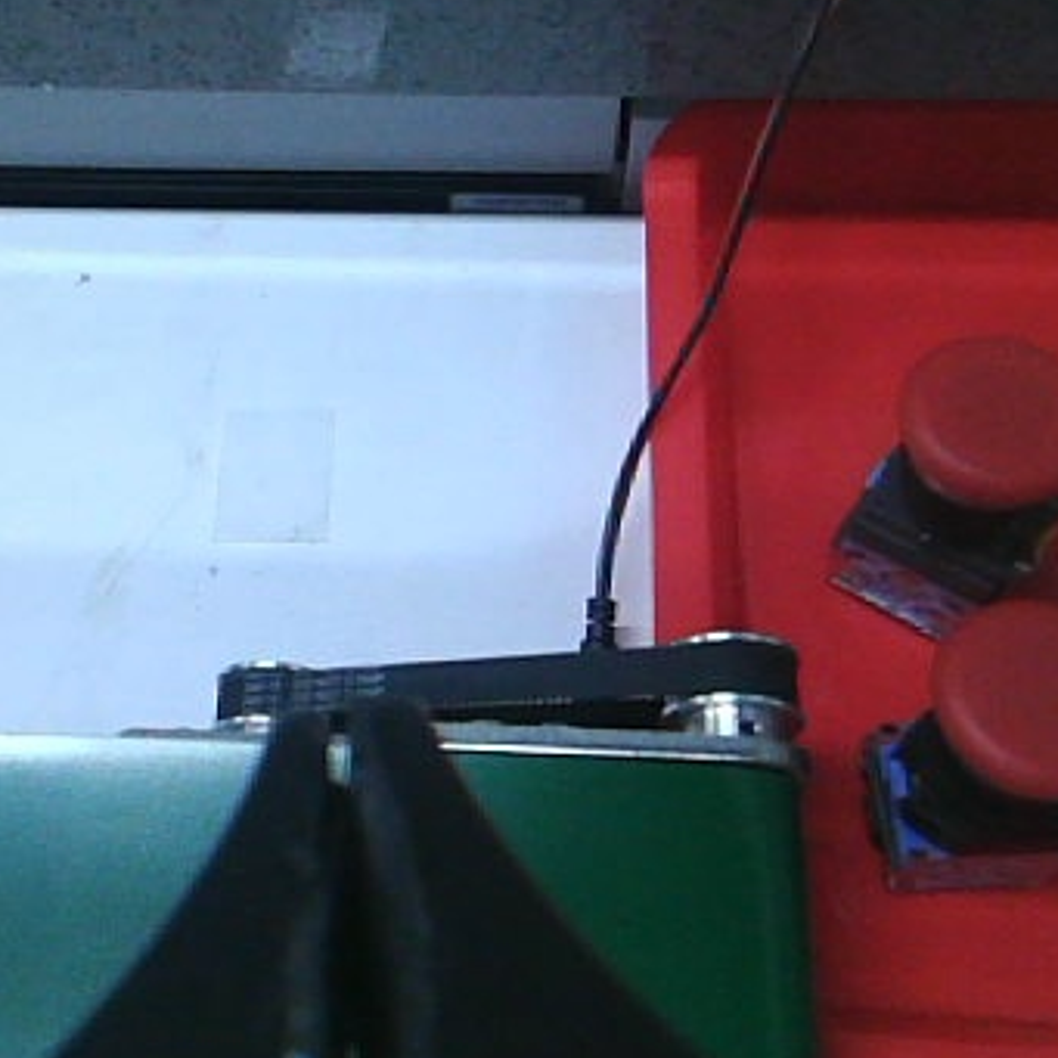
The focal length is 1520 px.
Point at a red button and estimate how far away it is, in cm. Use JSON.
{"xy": [1037, 693], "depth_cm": 27.4}
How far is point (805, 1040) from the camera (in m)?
0.256
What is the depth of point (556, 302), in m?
0.425
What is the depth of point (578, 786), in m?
0.278
